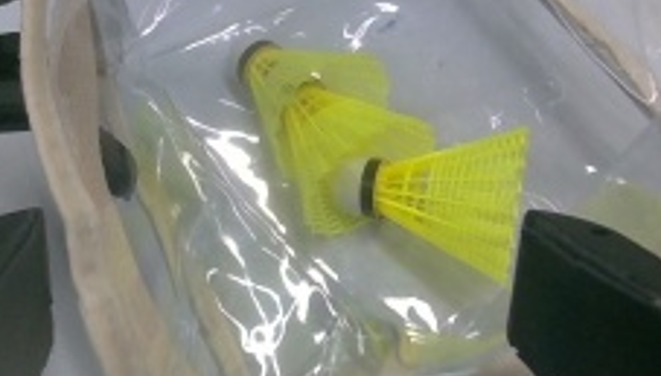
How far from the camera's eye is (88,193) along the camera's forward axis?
0.463 ft

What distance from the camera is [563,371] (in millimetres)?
92

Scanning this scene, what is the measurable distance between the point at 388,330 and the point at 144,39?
20.8cm

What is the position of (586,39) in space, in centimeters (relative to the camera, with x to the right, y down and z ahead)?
(13.1, -7.7, 35.8)

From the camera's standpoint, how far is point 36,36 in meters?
0.133

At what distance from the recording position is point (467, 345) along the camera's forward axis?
0.275 meters

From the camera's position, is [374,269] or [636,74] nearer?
[374,269]

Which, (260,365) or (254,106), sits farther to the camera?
(254,106)

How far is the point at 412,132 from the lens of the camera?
0.279 metres

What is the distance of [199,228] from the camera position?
0.292 meters

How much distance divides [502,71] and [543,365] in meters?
0.271

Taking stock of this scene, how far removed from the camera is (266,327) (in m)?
0.272

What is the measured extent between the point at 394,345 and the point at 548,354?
0.591 feet

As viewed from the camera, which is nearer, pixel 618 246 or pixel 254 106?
pixel 618 246

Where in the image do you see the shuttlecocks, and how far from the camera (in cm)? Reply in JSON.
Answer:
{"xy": [380, 164], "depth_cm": 27.9}

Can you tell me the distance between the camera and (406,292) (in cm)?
28.4

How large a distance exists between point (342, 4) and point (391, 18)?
2.9 centimetres

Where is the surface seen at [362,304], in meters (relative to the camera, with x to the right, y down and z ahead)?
(0.013, 0.050, 0.279)
